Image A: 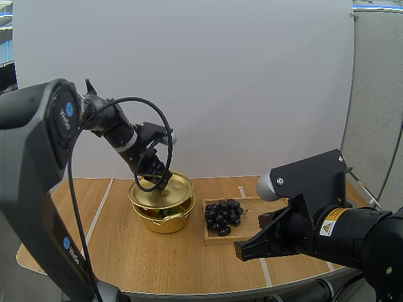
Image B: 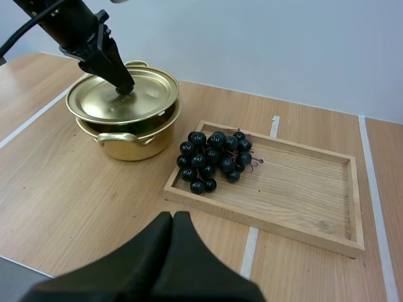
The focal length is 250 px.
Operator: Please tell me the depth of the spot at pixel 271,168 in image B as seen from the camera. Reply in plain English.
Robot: Approximately 0.398 metres.
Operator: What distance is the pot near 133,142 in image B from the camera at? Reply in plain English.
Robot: Maybe 0.339 metres.
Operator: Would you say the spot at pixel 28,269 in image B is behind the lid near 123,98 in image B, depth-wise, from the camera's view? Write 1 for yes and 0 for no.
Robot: 0
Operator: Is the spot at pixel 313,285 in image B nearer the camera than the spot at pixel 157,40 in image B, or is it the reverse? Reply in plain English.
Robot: The spot at pixel 313,285 in image B is closest.
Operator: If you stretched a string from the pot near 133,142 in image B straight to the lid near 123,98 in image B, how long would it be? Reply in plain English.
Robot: Roughly 0.087 metres in a straight line.
